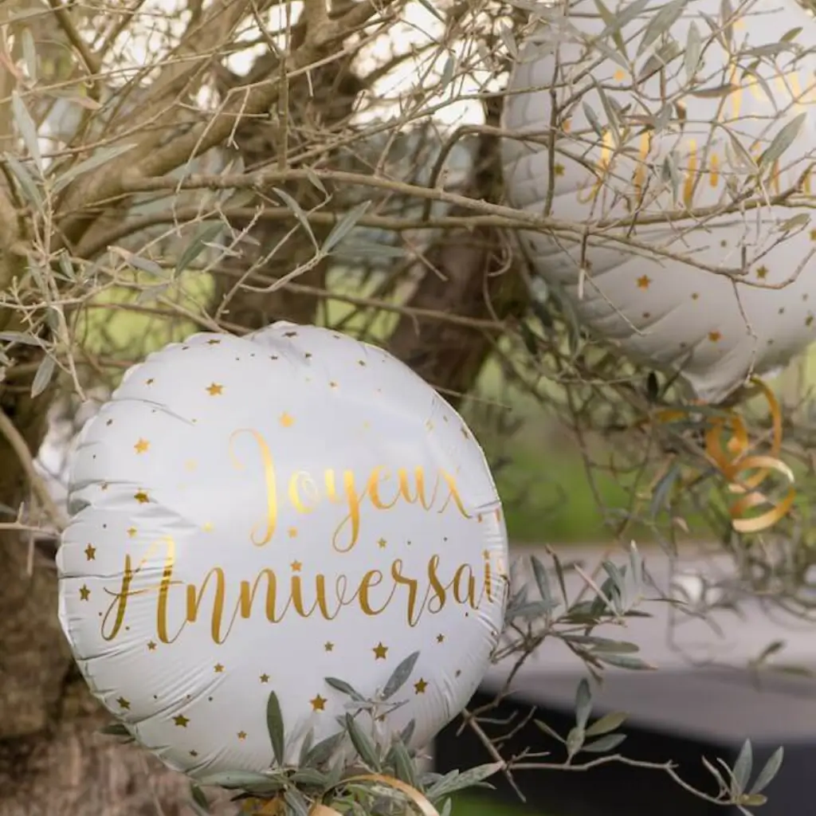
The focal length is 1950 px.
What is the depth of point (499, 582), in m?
1.577
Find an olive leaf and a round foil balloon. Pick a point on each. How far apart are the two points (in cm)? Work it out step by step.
Olive leaf: pixel (276, 727), depth ~ 144.2 cm
Round foil balloon: pixel (279, 545), depth ~ 144.0 cm
Offset in the image plane ~ 13.5 cm
Depth offset = 144.2 - 144.0 = 0.2 cm
Distance = sqrt(offset in the image plane**2 + depth offset**2) = sqrt(13.5**2 + 0.2**2) = 13.5 cm
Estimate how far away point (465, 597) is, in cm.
153.3
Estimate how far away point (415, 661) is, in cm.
149.3
